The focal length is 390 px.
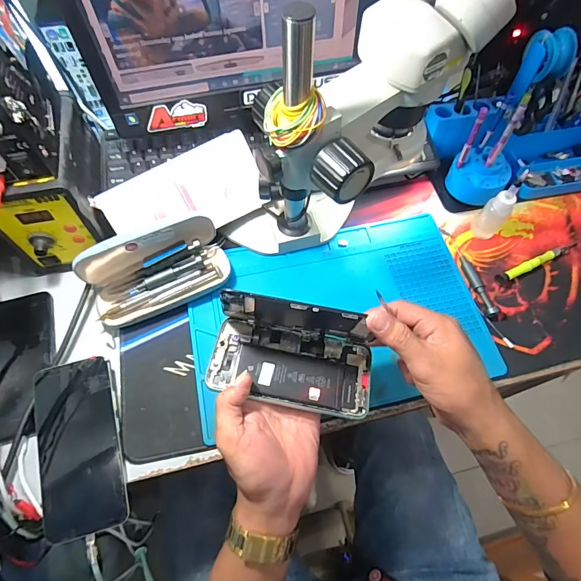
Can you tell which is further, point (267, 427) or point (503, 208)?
point (503, 208)

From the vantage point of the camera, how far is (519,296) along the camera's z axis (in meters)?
0.48

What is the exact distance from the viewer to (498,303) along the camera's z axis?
473mm

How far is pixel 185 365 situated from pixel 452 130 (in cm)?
46.7

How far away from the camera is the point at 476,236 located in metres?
0.52

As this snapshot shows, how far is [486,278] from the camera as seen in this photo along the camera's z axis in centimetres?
48.8

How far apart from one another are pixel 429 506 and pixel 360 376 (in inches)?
10.74

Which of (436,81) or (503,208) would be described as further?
(503,208)

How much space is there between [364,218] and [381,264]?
0.244 feet

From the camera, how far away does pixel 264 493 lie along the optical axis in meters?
0.30

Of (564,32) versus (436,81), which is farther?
(564,32)

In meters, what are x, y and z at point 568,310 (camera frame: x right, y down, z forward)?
(0.338, 0.024, 0.470)

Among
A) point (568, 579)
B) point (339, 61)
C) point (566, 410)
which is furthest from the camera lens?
point (566, 410)

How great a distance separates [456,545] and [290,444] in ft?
1.03

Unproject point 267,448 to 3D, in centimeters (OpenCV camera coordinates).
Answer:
(-1.9, 12.8, 31.2)

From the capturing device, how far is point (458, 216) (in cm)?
52.5

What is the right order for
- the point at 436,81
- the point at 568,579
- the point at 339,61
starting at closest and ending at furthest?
the point at 568,579
the point at 436,81
the point at 339,61

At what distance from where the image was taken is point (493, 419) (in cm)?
29.1

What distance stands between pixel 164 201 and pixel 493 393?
1.306ft

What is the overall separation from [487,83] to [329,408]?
484 mm

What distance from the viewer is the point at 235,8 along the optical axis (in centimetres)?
38.2

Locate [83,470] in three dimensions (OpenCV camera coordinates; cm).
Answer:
(-33.4, 29.1, 62.3)

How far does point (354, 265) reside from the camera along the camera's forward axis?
498 mm
